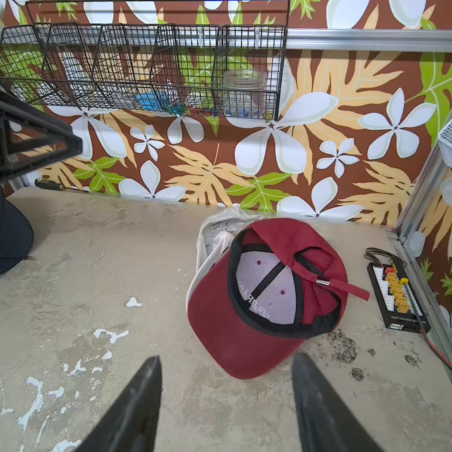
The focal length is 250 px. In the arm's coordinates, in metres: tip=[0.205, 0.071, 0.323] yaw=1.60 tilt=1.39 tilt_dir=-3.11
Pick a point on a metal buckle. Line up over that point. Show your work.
Metal buckle: pixel (322, 283)
Where the gripper would land: below the image
Offset right in the image: about 0.151 m
Offset up in the image: about 0.231 m
Image right, in the arm's axes = (cos(yaw), sin(yaw)) = (cos(1.60), sin(1.60)) = (-0.029, 1.000)
Image up, in the arm's axes = (-sin(yaw), cos(yaw)) = (-1.000, -0.029)
Move = offset right * image right + offset up * image up = 0.151 * (-0.029, 1.000) + 0.231 * (-1.000, -0.029) = (-0.235, 0.144) m
Target = tip + move = (0.205, 0.071) + (-0.235, 0.144) = (-0.030, 0.215) m
Distance to move = sqrt((-0.235)^2 + 0.144^2) = 0.276 m
Lined up before moving (within 0.02 m)? 0.276 >= 0.02, so no
